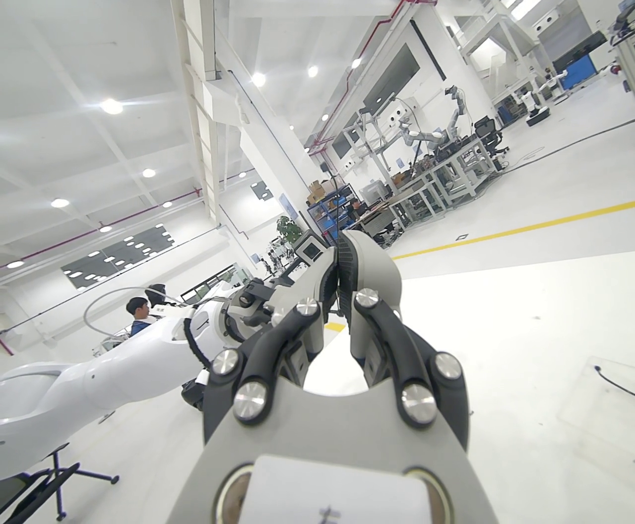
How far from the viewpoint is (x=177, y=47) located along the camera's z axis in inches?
154.20

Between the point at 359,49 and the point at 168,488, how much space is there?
8.636 meters

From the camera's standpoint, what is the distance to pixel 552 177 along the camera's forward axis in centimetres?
256.6

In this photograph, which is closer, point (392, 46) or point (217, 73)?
point (217, 73)

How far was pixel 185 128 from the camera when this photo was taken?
5.378m

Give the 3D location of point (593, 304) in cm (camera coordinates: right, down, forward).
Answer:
(40.4, 9.3, 34.7)

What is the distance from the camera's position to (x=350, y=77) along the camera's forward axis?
21.410ft

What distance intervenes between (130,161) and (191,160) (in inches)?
54.20

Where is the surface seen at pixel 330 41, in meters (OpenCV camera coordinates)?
(-0.157, -5.072, 5.503)

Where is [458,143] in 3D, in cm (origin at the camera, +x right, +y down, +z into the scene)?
(209.5, -175.5, 379.3)

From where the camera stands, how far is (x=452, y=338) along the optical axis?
0.449m

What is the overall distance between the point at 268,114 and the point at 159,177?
3533mm

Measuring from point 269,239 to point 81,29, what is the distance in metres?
5.134

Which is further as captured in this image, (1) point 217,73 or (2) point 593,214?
(1) point 217,73

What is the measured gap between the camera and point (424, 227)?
3.798 metres

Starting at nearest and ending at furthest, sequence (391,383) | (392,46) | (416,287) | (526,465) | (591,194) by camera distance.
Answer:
(391,383) → (526,465) → (416,287) → (591,194) → (392,46)

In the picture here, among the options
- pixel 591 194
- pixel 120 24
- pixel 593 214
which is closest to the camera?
pixel 593 214

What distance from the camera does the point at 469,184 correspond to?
3517 mm

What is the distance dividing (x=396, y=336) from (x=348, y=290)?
3.6 cm

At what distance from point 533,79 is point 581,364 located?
813.7 cm

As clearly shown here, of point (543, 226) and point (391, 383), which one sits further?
point (543, 226)

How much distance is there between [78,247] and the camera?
18.529ft

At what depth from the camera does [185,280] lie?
6261 millimetres
